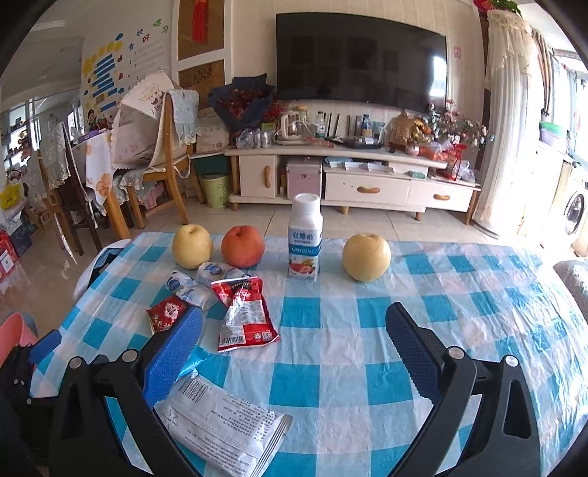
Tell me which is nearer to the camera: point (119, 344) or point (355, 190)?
point (119, 344)

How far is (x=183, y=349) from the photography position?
3.22 inches

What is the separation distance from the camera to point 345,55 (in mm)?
1126

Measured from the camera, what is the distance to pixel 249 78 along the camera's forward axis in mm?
1291

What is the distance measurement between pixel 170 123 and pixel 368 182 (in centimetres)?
126.5

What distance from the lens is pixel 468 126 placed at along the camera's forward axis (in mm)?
1141

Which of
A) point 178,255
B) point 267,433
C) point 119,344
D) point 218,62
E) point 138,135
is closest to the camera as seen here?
point 267,433

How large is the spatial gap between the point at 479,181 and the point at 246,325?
1.836 meters

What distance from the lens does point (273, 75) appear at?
1.293 meters

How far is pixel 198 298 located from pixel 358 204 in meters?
1.291

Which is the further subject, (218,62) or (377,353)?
(218,62)

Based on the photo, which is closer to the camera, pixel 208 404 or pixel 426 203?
pixel 208 404

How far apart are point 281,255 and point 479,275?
41.6cm

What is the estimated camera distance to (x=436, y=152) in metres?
1.201

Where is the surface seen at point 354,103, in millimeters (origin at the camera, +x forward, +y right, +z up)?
(1354, 423, 947)

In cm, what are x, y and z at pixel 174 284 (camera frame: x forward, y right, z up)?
(31.2, -18.5, -7.0)

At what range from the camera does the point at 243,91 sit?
127.8cm

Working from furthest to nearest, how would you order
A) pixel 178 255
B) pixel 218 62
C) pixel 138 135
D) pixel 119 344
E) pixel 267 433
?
pixel 218 62, pixel 138 135, pixel 178 255, pixel 119 344, pixel 267 433

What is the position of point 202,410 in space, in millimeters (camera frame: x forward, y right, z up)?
(172, -96, -178)

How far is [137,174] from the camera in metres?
1.203

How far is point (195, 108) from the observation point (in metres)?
1.281

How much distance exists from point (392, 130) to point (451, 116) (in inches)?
20.17

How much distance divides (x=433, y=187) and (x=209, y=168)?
1561 mm
